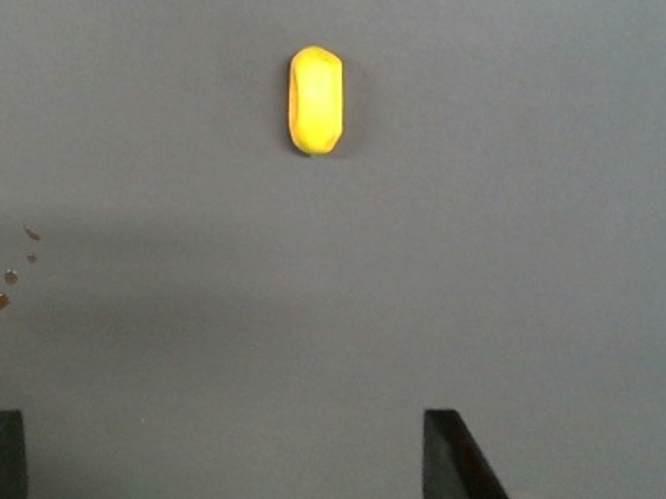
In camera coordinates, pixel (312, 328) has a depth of 60.1 centimeters.
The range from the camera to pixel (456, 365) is 62.0 centimeters.
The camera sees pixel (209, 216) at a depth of 56.5 centimeters.
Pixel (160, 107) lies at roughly 53.6 centimeters from the camera.
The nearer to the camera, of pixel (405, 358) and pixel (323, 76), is pixel (323, 76).
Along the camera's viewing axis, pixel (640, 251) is 60.0 centimeters out.
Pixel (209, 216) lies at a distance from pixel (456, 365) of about 25.4 centimeters.
